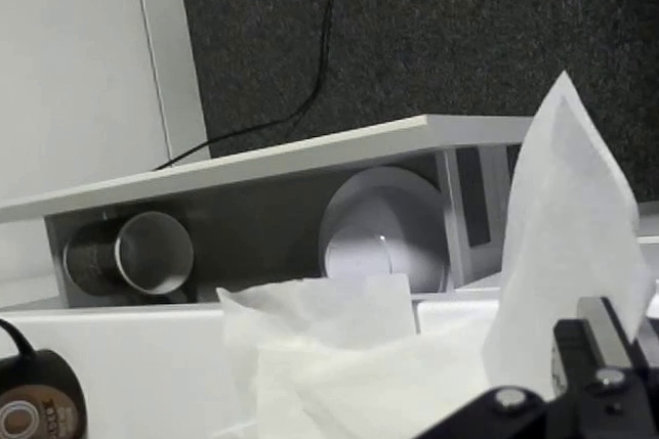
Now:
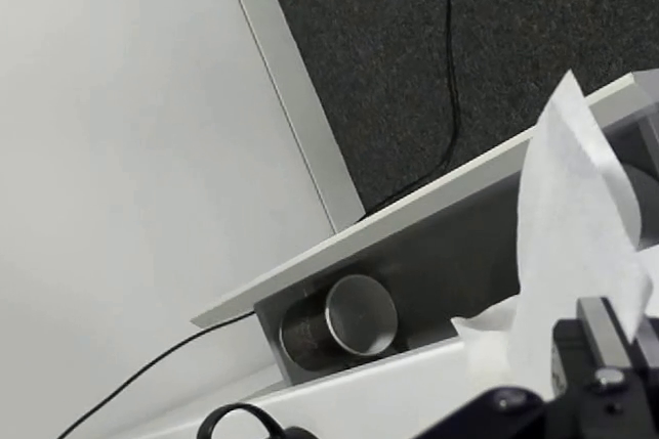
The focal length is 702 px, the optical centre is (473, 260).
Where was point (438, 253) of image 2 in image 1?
[246, 212]
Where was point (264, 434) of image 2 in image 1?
[13, 351]
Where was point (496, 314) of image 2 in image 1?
[256, 293]
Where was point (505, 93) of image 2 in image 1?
[374, 65]
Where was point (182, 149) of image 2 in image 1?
[13, 22]
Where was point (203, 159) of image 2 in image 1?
[36, 38]
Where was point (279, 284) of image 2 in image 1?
[77, 204]
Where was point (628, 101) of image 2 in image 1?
[419, 136]
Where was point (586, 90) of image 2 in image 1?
[449, 86]
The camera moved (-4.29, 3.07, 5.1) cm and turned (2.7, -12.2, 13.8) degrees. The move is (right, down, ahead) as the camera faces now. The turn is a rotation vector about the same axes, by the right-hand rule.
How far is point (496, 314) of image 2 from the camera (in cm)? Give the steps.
Match in image 1: (256, 293)
Lens distortion: small
With the camera's turn undone = (256, 293) rotated by (-2.7, 12.2, -13.8) degrees = (427, 356)
Parallax in x = 427 - 496 = -69 px
Pixels from centre = 427 - 473 = -46 px
Depth = (focal length * move right - pixels from centre * move ahead) / parallax = (702 * (-4.29) - (-46) * 5.1) / (-69) = (-3011.58 - (-234.6)) / (-69) = -2776.98 / (-69) = 40.2 cm
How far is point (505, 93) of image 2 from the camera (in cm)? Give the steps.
Match in image 1: (374, 65)
Lens distortion: small
With the camera's turn undone = (374, 65) rotated by (-2.7, 12.2, -13.8) degrees = (484, 113)
Parallax in x = 484 - 505 = -21 px
Pixels from centre = 484 - 473 = 11 px
Depth = (focal length * move right - pixels from centre * move ahead) / parallax = (702 * (-4.29) - 11 * 5.1) / (-21) = (-3011.58 - 56.1) / (-21) = -3067.68 / (-21) = 146.1 cm
